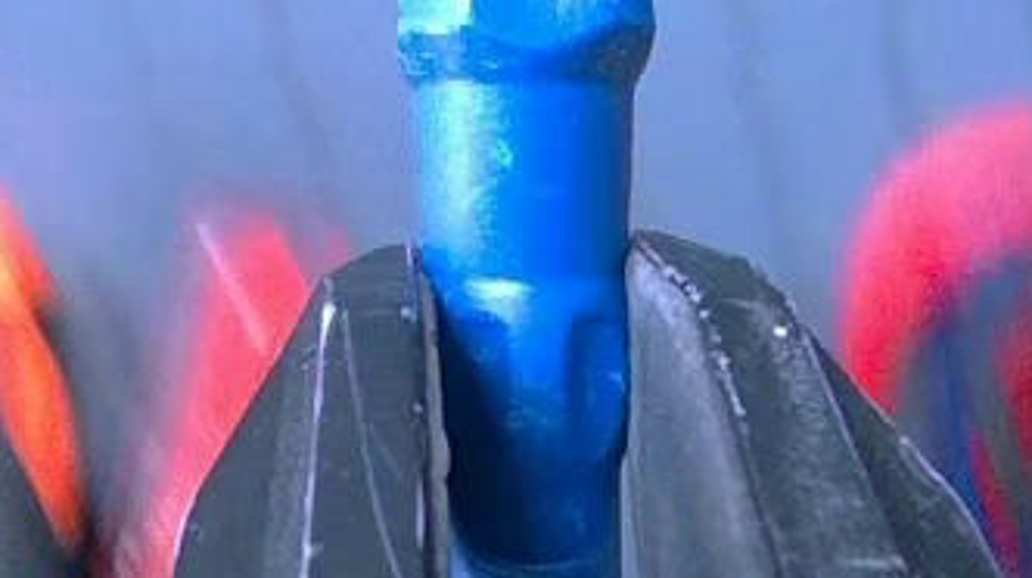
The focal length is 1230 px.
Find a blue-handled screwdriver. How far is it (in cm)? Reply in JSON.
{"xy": [517, 82], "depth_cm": 9.3}
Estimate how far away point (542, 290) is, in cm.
9.4
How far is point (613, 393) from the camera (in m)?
0.10
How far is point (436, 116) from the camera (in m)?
0.10
